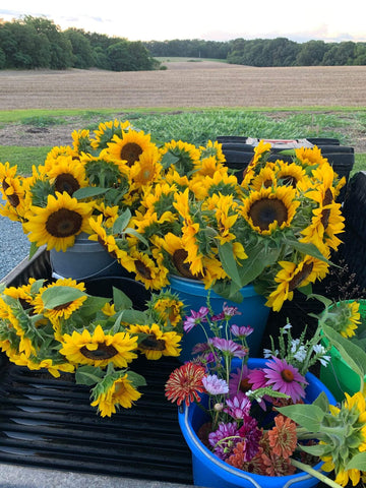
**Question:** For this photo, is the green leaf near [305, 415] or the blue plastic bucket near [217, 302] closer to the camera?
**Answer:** green leaf

